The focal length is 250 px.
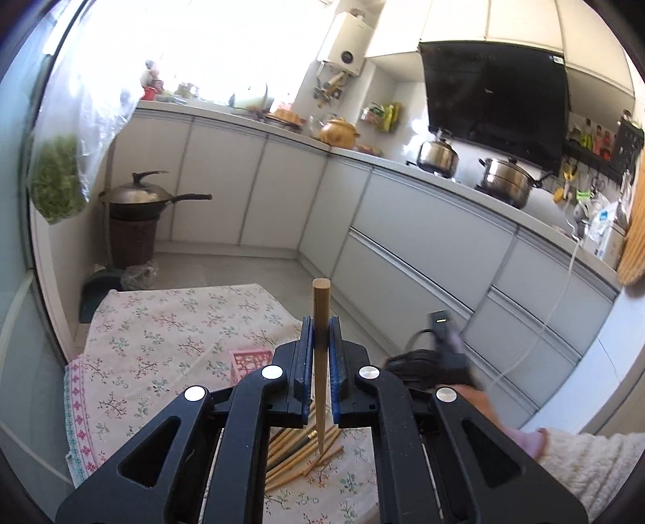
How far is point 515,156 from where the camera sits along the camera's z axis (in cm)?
93.5

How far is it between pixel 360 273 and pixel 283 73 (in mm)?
1617

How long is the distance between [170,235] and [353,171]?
1.02 meters

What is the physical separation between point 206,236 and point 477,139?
164.7 cm

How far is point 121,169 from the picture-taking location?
0.81m

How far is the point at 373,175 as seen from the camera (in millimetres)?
1113

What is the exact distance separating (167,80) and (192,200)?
0.97m

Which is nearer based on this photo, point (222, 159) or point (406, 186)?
point (406, 186)

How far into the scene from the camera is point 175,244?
46.09 inches

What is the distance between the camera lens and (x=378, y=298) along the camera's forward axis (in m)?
1.08

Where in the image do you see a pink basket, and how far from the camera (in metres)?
(250,363), 0.380 metres

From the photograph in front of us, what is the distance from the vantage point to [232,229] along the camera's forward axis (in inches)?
51.82

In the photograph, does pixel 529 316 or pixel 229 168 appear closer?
pixel 529 316

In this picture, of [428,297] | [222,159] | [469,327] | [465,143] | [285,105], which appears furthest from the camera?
[285,105]

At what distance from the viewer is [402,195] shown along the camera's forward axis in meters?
0.98

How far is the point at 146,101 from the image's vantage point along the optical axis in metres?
0.72

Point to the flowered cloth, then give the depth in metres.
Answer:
(161, 335), 0.423 metres

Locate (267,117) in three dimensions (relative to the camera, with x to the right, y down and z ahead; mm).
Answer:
(-342, -909, 1328)

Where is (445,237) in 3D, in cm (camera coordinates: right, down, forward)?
(44.4, -9.7, 82.6)
